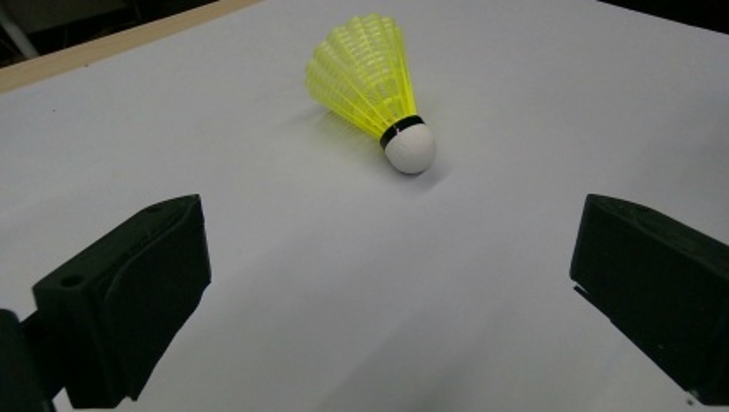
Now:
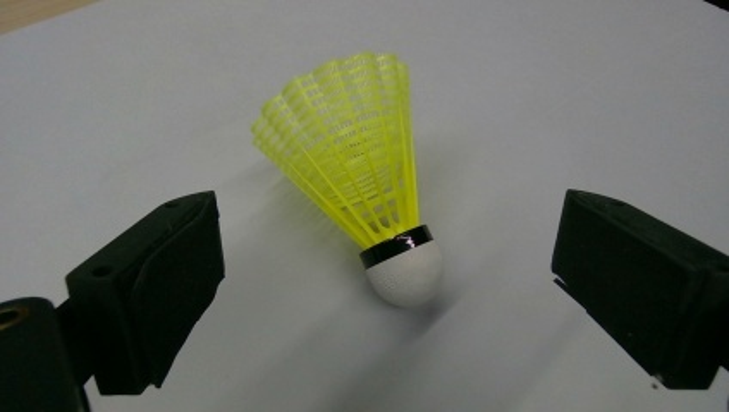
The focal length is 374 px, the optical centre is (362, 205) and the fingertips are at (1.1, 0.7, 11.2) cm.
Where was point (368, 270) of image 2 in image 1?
[385, 149]
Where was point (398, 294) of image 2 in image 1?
[403, 159]
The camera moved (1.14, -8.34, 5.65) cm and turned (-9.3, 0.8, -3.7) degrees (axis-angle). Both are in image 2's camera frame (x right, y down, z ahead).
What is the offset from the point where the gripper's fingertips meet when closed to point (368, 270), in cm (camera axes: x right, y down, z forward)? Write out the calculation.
In image 1: (385, 149)
Lens distortion: small
Without the rotation = (385, 149) rotated by (9.3, -0.8, 3.7) degrees = (386, 86)
Parallax in y = 86 - 270 = -184 px
Pixels from centre = 86 - 205 = -119 px
Depth = (focal length * move down - pixels from centre * move ahead) / parallax = (374 * (-8.34) - (-119) * 5.65) / (-184) = (-3119.16 - (-672.35)) / (-184) = -2446.81 / (-184) = 13.3 cm
Right of the camera = (x - centre x) * depth / focal length = (368 - 362) * 13.3 / 374 = 0.2 cm
Down from the camera = (y - centre y) * depth / focal length = (270 - 205) * 13.3 / 374 = 2.3 cm
Offset = (right, down, depth) - fingertips = (0.2, 2.3, 13.3) - (1.1, 0.7, 11.2) = (-0.9, 1.6, 2.1) cm
Between the fingers? no
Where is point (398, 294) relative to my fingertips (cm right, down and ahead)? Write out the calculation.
In image 1: (403, 159)
Lens distortion: small
Without the rotation = (403, 159) rotated by (9.3, -0.8, 3.7) degrees = (404, 98)
Parallax in y = 98 - 294 = -196 px
Pixels from centre = 98 - 205 = -107 px
Depth = (focal length * move down - pixels from centre * move ahead) / parallax = (374 * (-8.34) - (-107) * 5.65) / (-196) = (-3119.16 - (-604.55)) / (-196) = -2514.61 / (-196) = 12.8 cm
Right of the camera = (x - centre x) * depth / focal length = (398 - 362) * 12.8 / 374 = 1.2 cm
Down from the camera = (y - centre y) * depth / focal length = (294 - 205) * 12.8 / 374 = 3.0 cm
Offset = (right, down, depth) - fingertips = (1.2, 3.0, 12.8) - (1.1, 0.7, 11.2) = (0.1, 2.3, 1.6) cm
Between the fingers? no
